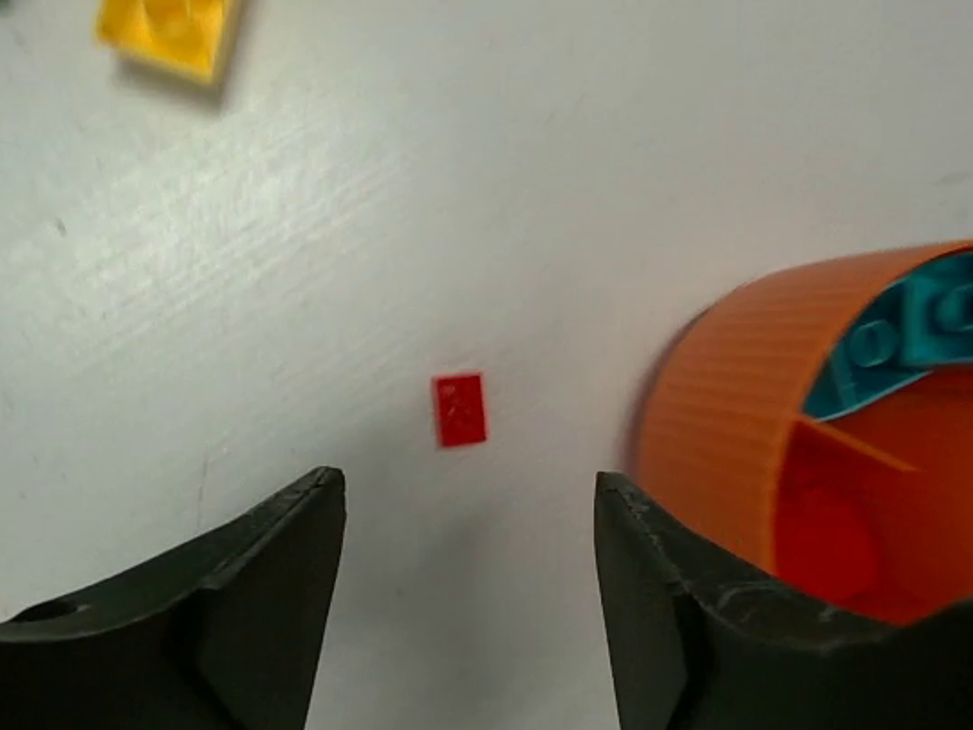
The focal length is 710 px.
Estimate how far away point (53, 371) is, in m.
0.213
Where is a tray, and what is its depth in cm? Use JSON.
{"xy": [722, 418], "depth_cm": 19.9}
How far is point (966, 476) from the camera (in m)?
0.172
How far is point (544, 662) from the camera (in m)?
0.269
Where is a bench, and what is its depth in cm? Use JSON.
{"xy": [472, 145], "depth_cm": 24.1}
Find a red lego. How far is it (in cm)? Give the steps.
Position in the image: (461, 411)
Edge pixels: (454, 375), (462, 445)
Size in pixels = √((462 - 454)² + (445 - 375)²) = 70 px
True size ≈ 2.4 cm
Distance from the camera = focal length × true size / size in pixels = 710 × 2.4 / 70 = 24.3 cm
